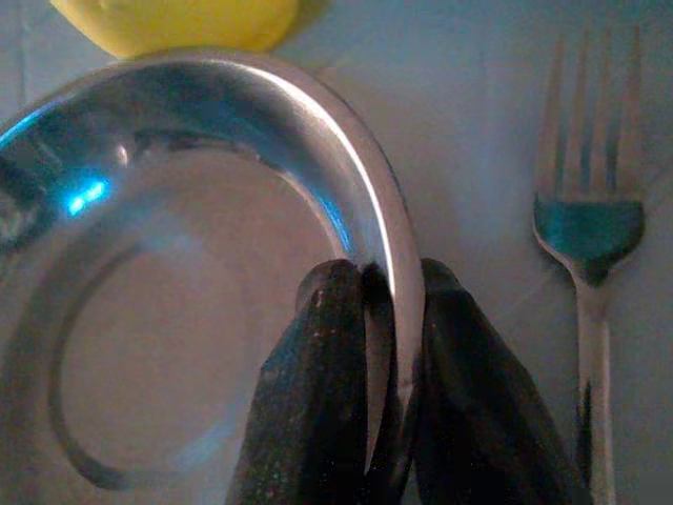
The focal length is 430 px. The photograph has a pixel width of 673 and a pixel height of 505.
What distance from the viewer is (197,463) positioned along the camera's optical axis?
0.359 ft

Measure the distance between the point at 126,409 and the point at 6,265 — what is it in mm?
72

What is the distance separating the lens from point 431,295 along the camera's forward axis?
0.075 m

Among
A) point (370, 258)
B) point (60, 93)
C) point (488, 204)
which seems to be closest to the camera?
point (370, 258)

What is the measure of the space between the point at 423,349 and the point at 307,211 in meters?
0.064

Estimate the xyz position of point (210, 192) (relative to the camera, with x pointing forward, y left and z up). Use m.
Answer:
(0.142, 0.043, 0.019)

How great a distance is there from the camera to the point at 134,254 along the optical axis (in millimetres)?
149

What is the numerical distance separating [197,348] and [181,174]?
6.1cm

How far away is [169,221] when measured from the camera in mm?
148

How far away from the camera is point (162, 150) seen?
14.7cm

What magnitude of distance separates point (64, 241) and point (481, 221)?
5.69 inches

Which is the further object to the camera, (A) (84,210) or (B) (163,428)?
(A) (84,210)

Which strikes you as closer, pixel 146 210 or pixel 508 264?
pixel 508 264

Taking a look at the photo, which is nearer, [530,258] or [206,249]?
[530,258]

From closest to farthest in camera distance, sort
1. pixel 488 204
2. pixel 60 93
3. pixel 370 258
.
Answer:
pixel 370 258
pixel 488 204
pixel 60 93

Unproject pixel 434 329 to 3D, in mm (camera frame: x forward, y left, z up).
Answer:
(69, -16, -13)

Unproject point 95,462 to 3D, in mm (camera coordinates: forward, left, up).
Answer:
(121, 70, -62)

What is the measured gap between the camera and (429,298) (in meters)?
0.075

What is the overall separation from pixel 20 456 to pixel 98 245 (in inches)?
2.71

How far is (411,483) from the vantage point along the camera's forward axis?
0.070 meters

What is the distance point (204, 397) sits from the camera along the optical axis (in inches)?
4.63

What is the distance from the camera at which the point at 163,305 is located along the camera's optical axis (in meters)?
0.135

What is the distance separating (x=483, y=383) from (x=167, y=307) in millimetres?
105
